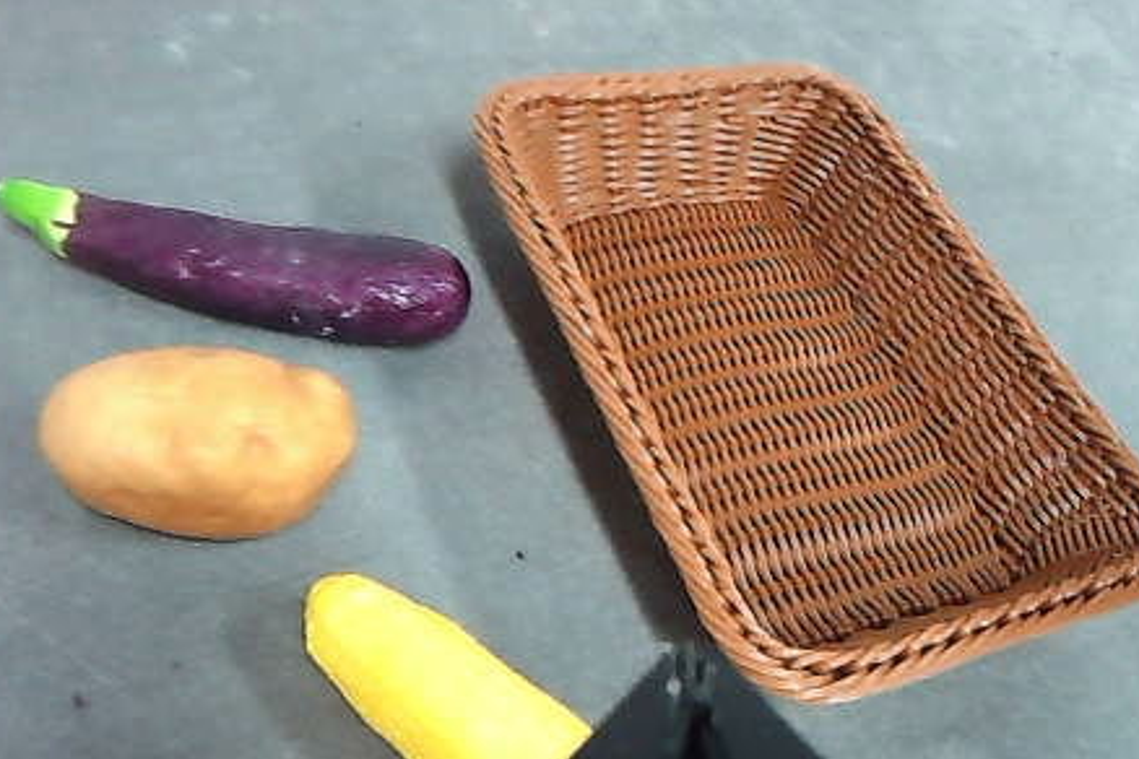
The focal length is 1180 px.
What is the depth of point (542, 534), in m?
0.438
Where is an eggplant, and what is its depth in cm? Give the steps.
Position in the image: (258, 274)
Edges: (220, 318), (235, 218)
Size in pixels = sqrt((235 - 220)^2 + (318 - 218)^2) = 101 px
Real size: about 3.8 cm
Depth = focal length * real size / size in pixels = 1180 * 3.8 / 101 = 44.4 cm
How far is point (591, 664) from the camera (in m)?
0.411
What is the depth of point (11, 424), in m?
0.406
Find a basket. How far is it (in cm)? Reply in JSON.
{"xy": [807, 393], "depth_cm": 51.0}
